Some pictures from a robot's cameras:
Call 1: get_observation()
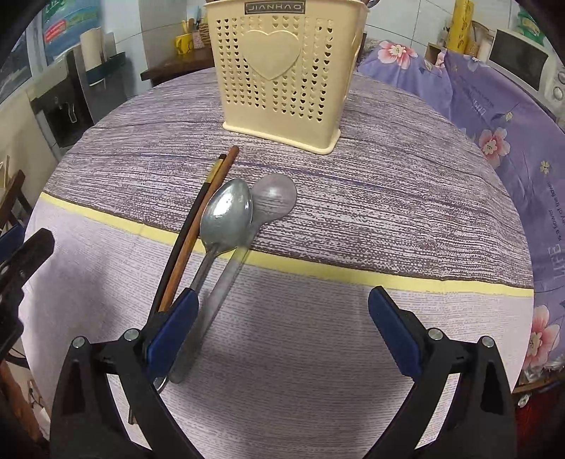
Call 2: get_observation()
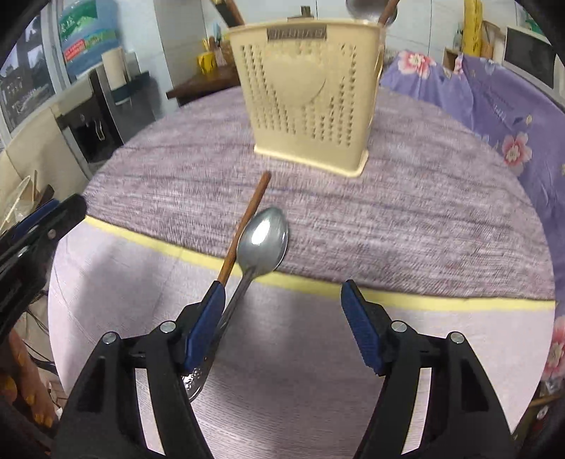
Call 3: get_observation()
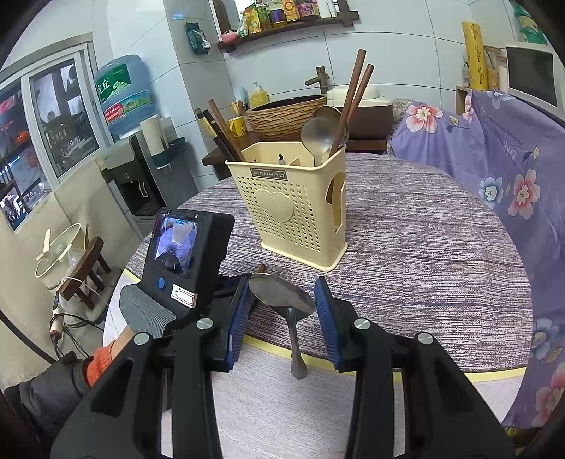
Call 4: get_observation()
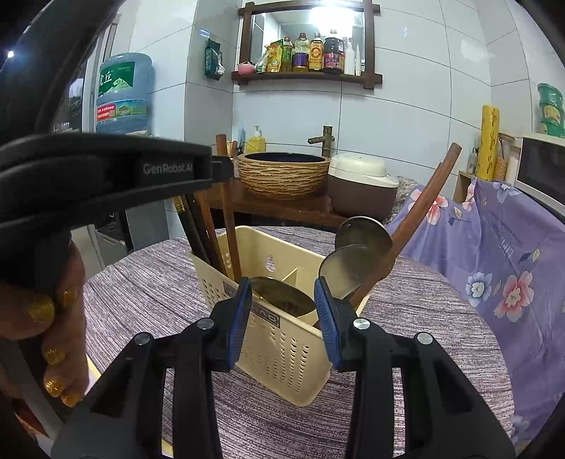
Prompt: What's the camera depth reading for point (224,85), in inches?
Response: That's 37 inches.

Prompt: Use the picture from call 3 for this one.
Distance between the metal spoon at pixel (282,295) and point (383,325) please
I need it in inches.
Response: I'd say 6 inches.

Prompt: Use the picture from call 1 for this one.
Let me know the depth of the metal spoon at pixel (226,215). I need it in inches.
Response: 5 inches.

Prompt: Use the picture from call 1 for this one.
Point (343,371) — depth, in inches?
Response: It's 4 inches away.

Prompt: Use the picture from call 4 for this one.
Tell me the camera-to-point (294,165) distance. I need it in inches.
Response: Close to 28 inches.

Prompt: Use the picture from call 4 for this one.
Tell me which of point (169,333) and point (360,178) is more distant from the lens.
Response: Point (360,178), it's more distant.

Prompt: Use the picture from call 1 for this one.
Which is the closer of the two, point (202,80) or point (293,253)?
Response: Point (293,253) is closer to the camera.

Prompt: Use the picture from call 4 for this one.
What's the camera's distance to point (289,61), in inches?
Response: 33 inches, roughly.

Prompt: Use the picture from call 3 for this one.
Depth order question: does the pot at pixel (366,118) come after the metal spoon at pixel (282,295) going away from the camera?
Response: Yes

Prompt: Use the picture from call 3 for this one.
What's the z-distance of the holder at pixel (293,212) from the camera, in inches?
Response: Depth: 10 inches.

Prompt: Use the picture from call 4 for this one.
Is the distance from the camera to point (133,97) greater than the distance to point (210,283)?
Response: Yes

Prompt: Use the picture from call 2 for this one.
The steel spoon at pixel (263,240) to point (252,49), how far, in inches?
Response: About 7 inches apart.

